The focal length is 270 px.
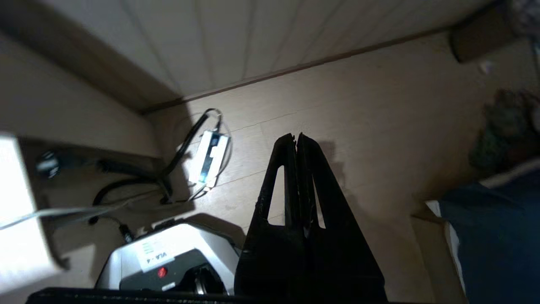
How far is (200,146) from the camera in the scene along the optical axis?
1.12 meters

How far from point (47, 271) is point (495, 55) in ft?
5.87

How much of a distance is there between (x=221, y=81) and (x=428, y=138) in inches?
38.55

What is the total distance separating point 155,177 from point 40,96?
1.606 ft

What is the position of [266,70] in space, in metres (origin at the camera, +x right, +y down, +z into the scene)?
(-0.014, -0.335, 1.082)

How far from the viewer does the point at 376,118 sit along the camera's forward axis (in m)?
1.21

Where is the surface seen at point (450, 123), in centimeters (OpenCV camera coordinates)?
(86.1, -14.9, 127.3)

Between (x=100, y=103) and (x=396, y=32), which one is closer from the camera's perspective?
(x=100, y=103)

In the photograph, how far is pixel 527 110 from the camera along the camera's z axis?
4.070ft

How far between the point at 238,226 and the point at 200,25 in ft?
2.62

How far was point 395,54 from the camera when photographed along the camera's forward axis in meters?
1.22

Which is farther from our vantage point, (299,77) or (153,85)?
(299,77)

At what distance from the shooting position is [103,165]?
56.5cm

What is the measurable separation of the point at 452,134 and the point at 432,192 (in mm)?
294

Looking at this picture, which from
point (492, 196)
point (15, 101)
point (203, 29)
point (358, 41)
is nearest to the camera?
point (15, 101)

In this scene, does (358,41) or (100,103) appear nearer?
(100,103)

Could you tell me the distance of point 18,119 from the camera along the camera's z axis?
0.37 m

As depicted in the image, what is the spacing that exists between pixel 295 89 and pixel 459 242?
0.83m

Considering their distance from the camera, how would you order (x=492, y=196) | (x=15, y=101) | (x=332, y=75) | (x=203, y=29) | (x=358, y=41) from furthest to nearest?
(x=332, y=75) > (x=358, y=41) > (x=492, y=196) > (x=203, y=29) > (x=15, y=101)

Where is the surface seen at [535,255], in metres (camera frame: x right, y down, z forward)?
(0.696, 0.265, 0.696)

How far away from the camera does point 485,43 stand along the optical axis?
3.608 feet

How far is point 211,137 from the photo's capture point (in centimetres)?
110.7

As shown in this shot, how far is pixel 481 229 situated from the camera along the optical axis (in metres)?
0.82
